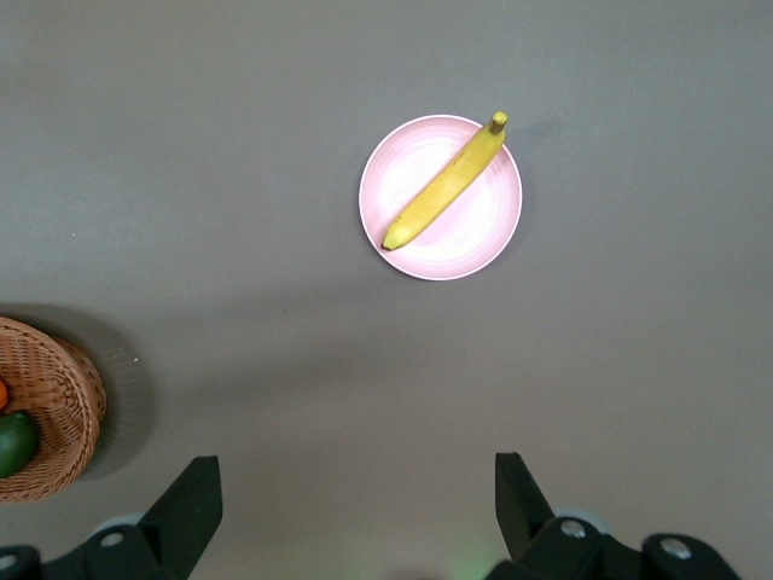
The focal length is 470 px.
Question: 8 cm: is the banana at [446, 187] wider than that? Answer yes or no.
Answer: No

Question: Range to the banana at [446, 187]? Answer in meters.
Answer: 0.536

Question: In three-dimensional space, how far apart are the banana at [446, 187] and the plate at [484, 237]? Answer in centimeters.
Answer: 8.9

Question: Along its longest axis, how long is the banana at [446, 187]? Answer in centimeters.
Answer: 19.0

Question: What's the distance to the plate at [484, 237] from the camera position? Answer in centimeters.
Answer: 58.5

